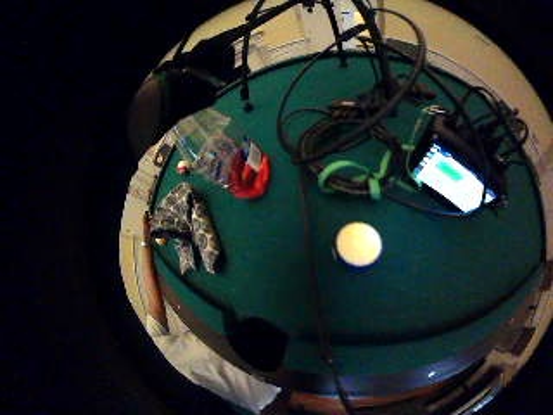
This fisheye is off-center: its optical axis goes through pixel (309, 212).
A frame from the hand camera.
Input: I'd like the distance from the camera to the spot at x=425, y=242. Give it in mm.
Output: 148
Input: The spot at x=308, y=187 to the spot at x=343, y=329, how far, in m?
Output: 0.237
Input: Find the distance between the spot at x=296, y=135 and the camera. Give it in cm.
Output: 26.1
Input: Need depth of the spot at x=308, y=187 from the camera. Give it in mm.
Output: 224
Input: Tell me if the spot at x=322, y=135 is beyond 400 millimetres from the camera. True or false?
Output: false
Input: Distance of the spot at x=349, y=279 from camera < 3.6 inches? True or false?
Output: false
